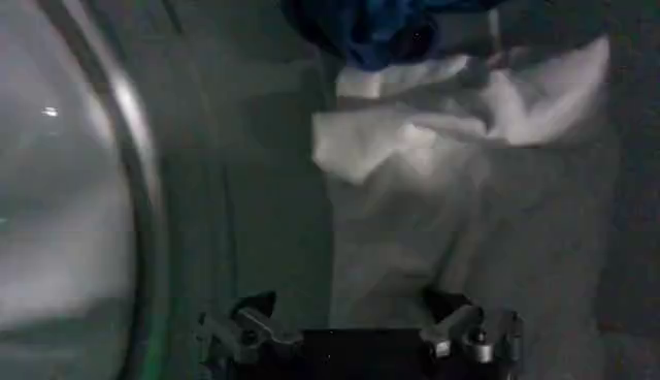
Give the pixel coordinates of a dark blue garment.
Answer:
(376, 31)

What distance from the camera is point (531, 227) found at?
0.199 m

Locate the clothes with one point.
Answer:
[464,119]
